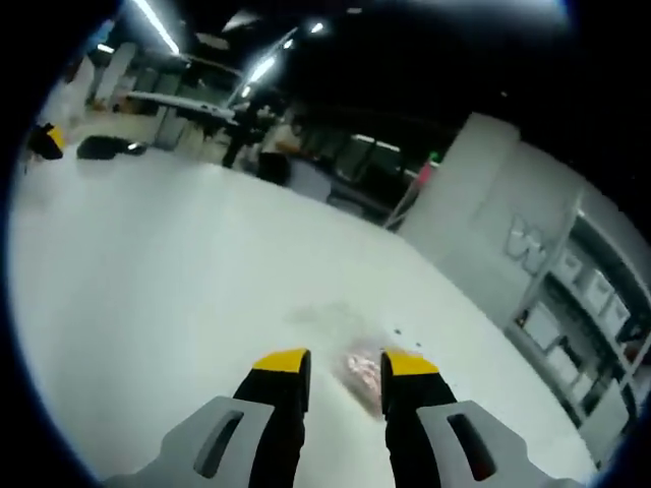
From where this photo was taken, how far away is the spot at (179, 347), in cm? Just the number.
9.6
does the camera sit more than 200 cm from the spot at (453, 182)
yes
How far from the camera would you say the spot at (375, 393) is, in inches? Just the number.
5.8
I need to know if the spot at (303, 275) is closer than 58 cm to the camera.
yes
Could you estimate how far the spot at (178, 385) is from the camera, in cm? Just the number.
7.6
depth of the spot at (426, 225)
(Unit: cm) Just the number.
266.9
